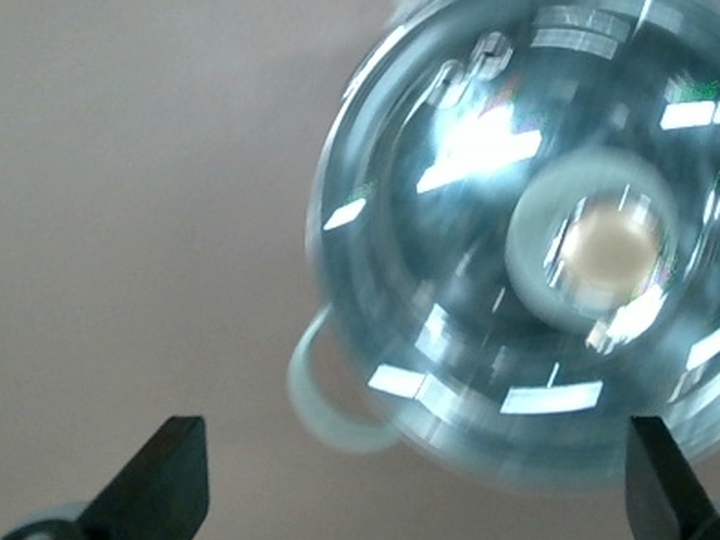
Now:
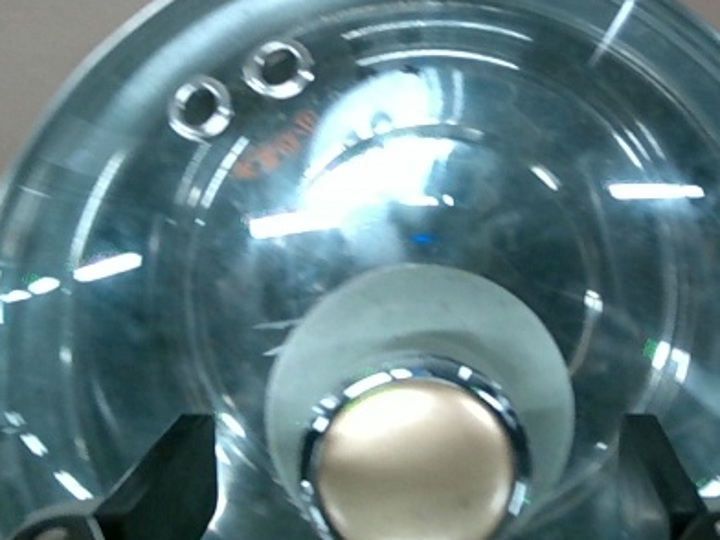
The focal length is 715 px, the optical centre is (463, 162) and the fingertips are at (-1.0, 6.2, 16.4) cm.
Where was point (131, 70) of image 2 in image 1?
[393, 63]
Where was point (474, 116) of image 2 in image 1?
[590, 71]
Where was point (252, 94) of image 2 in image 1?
[482, 67]
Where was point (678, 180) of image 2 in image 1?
[717, 96]
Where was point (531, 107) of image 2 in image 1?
[621, 60]
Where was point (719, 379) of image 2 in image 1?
out of view
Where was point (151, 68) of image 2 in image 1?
[405, 60]
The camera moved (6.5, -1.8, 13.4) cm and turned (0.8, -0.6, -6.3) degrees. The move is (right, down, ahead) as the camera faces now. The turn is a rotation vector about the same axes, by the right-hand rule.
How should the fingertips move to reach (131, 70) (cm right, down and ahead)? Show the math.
In image 1: (393, 63)
Lens distortion: small
Without the rotation = (393, 63) rotated by (-0.8, 0.6, 6.3) degrees = (411, 67)
Disparity in x = 411 - 131 = 280 px
Pixels from centre = 411 - 463 = -52 px
Depth = (focal length * move right - pixels from centre * move ahead) / disparity = (715 * 6.5 - (-52) * 13.4) / 280 = (4647.5 - (-696.8)) / 280 = 5344.3 / 280 = 19.1 cm
Right of the camera = (x - centre x) * depth / focal length = (131 - 463) * 19.1 / 715 = -8.9 cm
Down from the camera = (y - centre y) * depth / focal length = (70 - 162) * 19.1 / 715 = -2.5 cm
Offset = (right, down, depth) - fingertips = (-8.9, -2.5, 19.1) - (-1.0, 6.2, 16.4) = (-7.9, -8.7, 2.7) cm
Between the fingers? no
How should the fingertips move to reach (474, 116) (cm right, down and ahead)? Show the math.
In image 1: (590, 71)
Lens distortion: small
Without the rotation = (590, 71) rotated by (-0.8, 0.6, 6.3) degrees = (606, 96)
Disparity in x = 606 - 474 = 132 px
Pixels from centre = 606 - 463 = 143 px
Depth = (focal length * move right - pixels from centre * move ahead) / disparity = (715 * 6.5 - 143 * 13.4) / 132 = (4647.5 - 1916.2) / 132 = 2731.3 / 132 = 20.7 cm
Right of the camera = (x - centre x) * depth / focal length = (474 - 463) * 20.7 / 715 = 0.3 cm
Down from the camera = (y - centre y) * depth / focal length = (116 - 162) * 20.7 / 715 = -1.3 cm
Offset = (right, down, depth) - fingertips = (0.3, -1.3, 20.7) - (-1.0, 6.2, 16.4) = (1.3, -7.5, 4.3) cm
Between the fingers? no
